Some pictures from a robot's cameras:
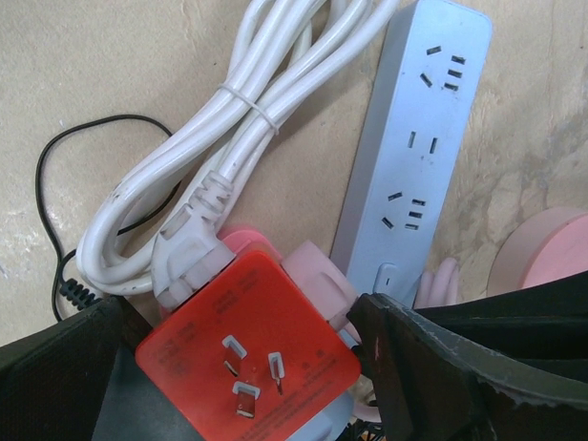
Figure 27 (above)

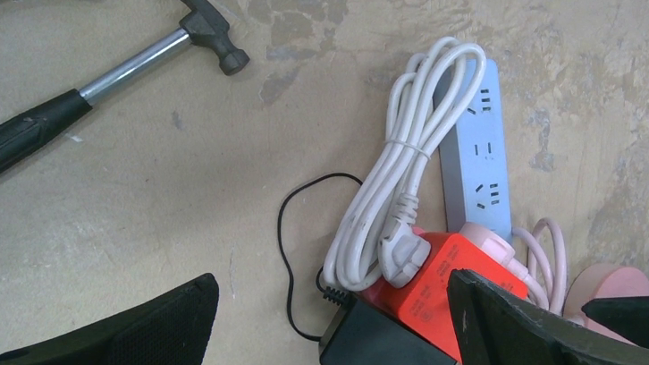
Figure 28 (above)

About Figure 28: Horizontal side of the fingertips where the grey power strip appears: right
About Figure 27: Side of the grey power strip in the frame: right.
